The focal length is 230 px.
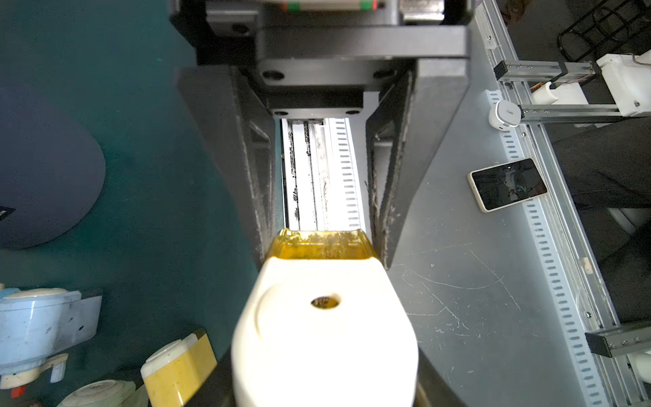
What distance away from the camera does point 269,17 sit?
0.065 m

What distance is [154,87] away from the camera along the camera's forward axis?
1.323 feet

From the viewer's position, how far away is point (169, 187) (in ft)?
1.194

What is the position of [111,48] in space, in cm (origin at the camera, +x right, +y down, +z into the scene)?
(-37.9, -25.0, 41.0)

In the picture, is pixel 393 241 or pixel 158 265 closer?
pixel 393 241

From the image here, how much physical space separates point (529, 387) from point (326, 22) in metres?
0.554

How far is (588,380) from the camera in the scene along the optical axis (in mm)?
379

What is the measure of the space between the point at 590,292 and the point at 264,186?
636 mm

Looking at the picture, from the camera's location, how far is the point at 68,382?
0.939 ft

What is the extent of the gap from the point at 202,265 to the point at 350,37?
0.361 meters

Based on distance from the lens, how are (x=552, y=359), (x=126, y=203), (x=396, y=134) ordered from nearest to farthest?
(x=396, y=134)
(x=126, y=203)
(x=552, y=359)

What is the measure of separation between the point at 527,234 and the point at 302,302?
54.5 centimetres

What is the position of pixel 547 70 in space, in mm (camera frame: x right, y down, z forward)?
(524, -273, 527)

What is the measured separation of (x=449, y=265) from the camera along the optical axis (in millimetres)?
394

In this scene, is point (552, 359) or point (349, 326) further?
point (552, 359)

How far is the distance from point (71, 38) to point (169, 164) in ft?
0.959

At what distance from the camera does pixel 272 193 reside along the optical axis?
11.4 centimetres

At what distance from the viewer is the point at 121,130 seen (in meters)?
0.375

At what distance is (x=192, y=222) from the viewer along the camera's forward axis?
0.356 m

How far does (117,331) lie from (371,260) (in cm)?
39.8

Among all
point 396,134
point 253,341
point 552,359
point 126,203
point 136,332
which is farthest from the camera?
point 552,359

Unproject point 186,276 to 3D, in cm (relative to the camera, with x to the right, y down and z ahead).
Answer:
(-19.8, 11.1, 33.5)

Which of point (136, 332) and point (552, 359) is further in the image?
point (552, 359)
